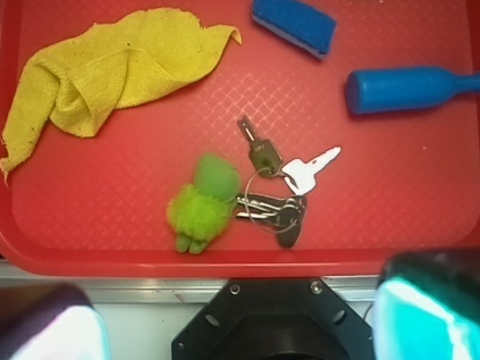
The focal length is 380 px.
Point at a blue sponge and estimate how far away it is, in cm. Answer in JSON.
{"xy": [294, 18], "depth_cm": 31.8}
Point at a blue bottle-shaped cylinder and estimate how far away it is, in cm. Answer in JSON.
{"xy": [412, 89], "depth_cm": 30.3}
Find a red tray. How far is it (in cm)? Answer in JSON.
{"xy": [434, 203], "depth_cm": 32.2}
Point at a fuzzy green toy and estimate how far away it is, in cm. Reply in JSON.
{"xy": [203, 201], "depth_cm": 29.5}
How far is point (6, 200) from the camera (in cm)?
31.1
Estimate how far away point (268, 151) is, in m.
0.318
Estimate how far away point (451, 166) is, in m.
0.325
